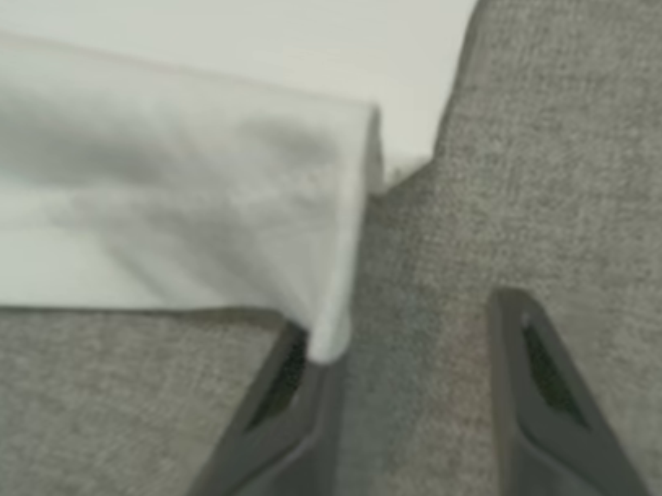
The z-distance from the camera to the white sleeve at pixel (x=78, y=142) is 4 in.
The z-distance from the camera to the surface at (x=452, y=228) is 4 in.
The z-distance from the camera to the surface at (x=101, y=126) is 4 in.
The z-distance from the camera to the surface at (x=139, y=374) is 4 in.
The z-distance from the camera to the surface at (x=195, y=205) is 4 in.
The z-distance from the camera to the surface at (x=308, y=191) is 4 in.
